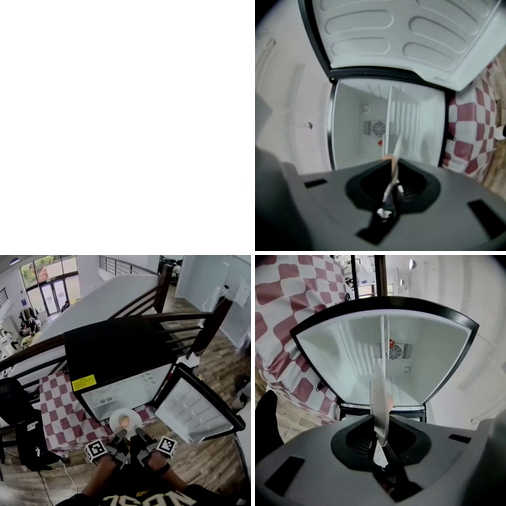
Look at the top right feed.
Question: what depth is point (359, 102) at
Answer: around 412 mm

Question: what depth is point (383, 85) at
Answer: around 248 mm

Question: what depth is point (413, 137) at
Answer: around 424 mm

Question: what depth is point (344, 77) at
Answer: around 214 mm

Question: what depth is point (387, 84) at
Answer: around 234 mm

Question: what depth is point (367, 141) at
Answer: around 447 mm

